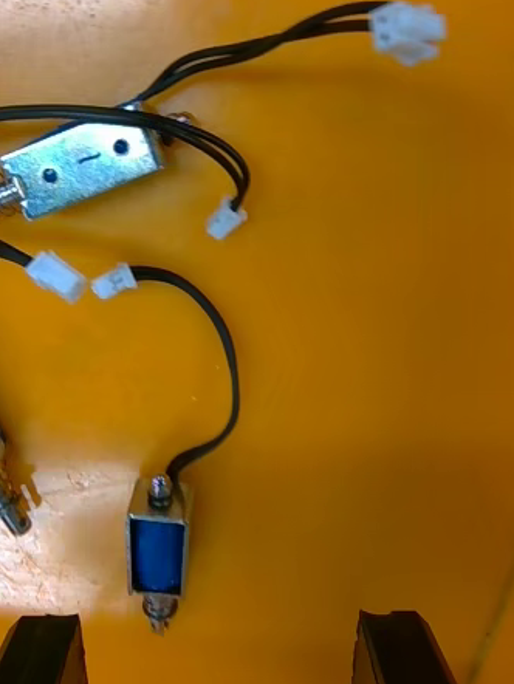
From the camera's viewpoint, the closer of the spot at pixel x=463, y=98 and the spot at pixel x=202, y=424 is the spot at pixel x=463, y=98.
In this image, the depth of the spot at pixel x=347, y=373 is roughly 6.0 inches.
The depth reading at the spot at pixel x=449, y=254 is 5.6 inches.
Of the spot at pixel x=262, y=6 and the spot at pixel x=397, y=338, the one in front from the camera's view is the spot at pixel x=262, y=6.
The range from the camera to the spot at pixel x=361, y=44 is 5.0 inches.
